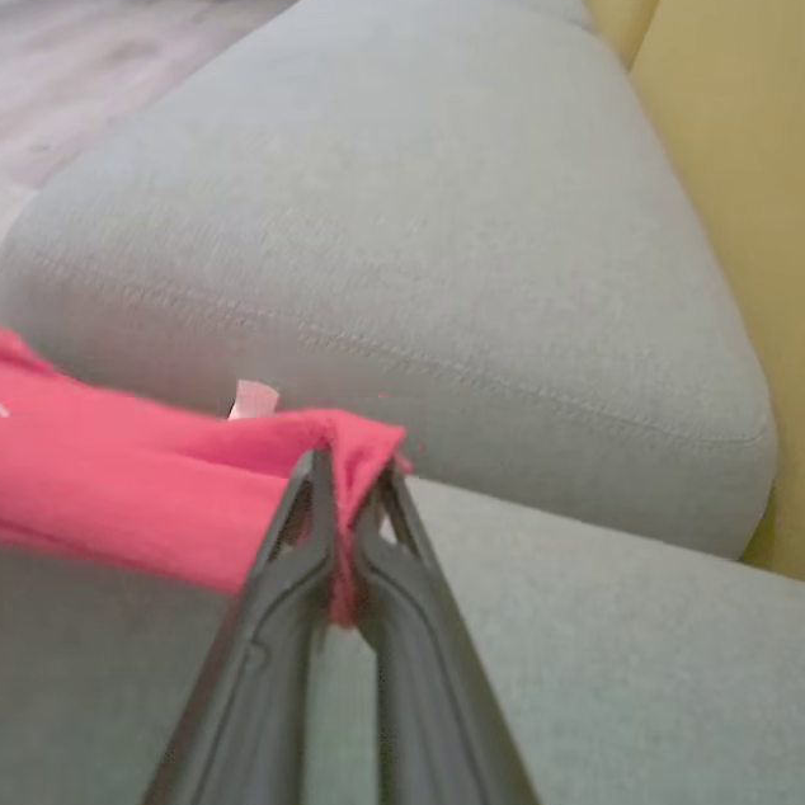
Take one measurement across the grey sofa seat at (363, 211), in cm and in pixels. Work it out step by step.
Actual size ≈ 49.8 cm
Edge pixels: (107, 138), (738, 318)
Size in the image = √((738 − 107)² + (318 − 138)²) = 656 px
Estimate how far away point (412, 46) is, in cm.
73.7
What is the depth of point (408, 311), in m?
0.39
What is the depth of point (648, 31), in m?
1.13
